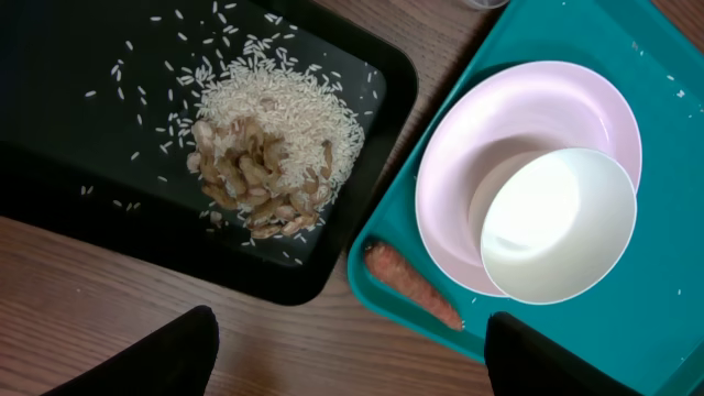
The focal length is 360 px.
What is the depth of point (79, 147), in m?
0.237
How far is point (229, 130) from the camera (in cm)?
23.8
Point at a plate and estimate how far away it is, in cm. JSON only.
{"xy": [546, 106], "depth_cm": 26.9}
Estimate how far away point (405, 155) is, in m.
0.272
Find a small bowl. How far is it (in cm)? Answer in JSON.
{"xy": [561, 215], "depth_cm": 29.4}
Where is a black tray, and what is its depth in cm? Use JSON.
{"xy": [72, 135], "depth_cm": 23.4}
